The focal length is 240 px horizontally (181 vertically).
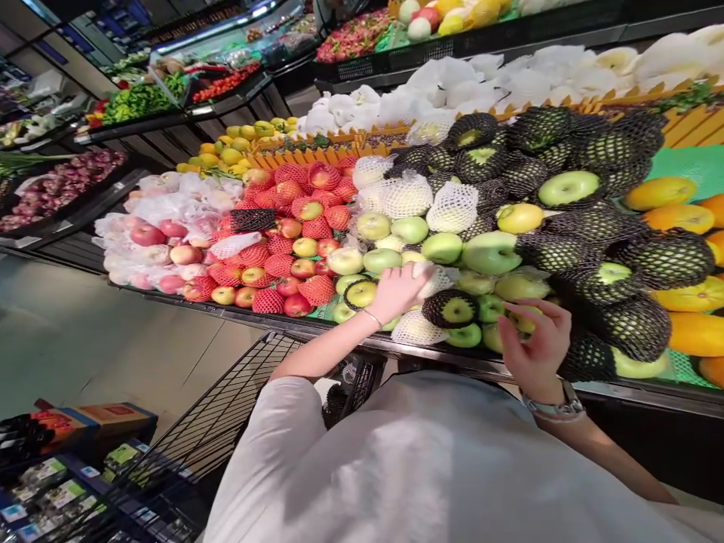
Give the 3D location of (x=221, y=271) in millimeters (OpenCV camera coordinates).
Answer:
(-393, -1, 641)

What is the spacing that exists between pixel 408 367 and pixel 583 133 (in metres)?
1.350

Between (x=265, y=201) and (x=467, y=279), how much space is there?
0.639 m

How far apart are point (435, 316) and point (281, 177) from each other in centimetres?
64.4

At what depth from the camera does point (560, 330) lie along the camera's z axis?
261 mm

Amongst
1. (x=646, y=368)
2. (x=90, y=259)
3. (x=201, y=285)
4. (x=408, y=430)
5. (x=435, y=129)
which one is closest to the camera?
(x=408, y=430)

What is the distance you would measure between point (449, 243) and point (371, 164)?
1.015 ft

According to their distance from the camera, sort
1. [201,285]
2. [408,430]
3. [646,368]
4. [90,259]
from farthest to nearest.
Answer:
[90,259], [201,285], [646,368], [408,430]

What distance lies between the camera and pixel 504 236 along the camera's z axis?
16.97 inches

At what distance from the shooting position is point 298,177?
0.678 meters

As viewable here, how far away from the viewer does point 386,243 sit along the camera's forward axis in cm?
55.8

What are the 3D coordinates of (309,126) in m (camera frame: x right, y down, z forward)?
(-0.173, -0.632, 0.784)

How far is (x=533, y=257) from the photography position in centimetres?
41.8

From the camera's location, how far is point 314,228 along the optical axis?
0.637 metres

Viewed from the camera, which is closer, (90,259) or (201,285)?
(201,285)

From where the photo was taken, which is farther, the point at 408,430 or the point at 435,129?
the point at 435,129

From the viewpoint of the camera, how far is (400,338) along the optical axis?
456 millimetres

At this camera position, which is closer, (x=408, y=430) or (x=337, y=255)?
(x=408, y=430)

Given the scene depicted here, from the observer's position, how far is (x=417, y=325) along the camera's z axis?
1.483 ft

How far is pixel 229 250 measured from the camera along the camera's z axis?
56.4 cm

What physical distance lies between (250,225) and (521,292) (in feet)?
2.114

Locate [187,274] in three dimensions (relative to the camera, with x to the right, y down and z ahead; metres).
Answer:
(-0.544, 0.011, 0.709)

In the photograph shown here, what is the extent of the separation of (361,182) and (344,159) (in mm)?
187
